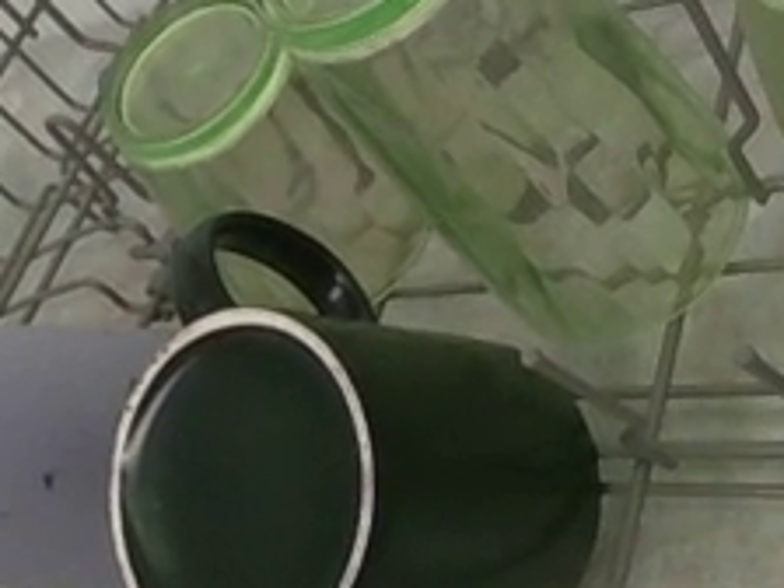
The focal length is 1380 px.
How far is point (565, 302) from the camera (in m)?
0.364
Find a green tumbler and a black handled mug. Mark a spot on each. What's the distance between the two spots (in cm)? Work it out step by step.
Green tumbler: at (488, 75), depth ~ 31.1 cm
Black handled mug: at (341, 488), depth ~ 28.9 cm
Difference across the image ~ 9.4 cm
Depth difference = 31.1 - 28.9 = 2.2 cm
Straight-line distance = sqrt(difference across the image**2 + depth difference**2) = sqrt(9.4**2 + 2.2**2) = 9.7 cm
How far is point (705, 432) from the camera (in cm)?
39.1
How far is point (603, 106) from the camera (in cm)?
33.4
